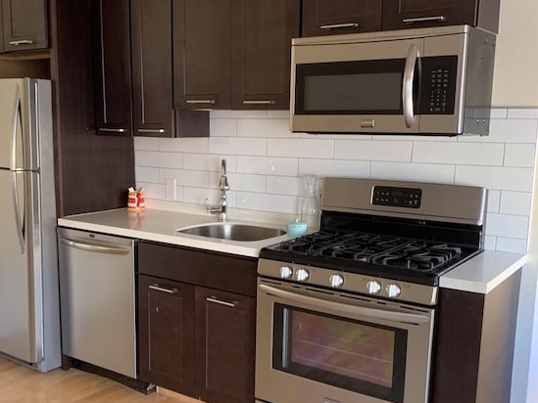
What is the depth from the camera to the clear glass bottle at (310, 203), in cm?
334.6
